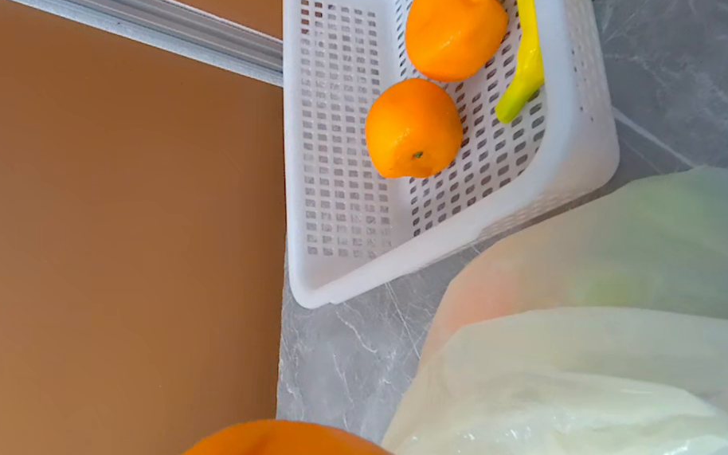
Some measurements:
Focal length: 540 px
Operator: what is distance of point (423, 17) to the camera
In inches, please. Roughly is fine.
Robot: 18 inches
Operator: I want to know how far point (236, 9) is from point (386, 127). In inches, please. Roughly is fine.
Robot: 16 inches
Operator: How far away from the viewer does point (64, 360) sit? In inches, please. Roughly is fine.
Robot: 23 inches
Operator: Of the two, point (386, 127) and point (240, 222), which is closest to the camera?
Robot: point (386, 127)
Operator: Work out how far point (383, 409) is from the camera's viewpoint. In inches, please. Roughly is fine.
Robot: 19 inches
Operator: Camera distance of point (236, 9)? In inches, please. Roughly is fine.
Robot: 29 inches
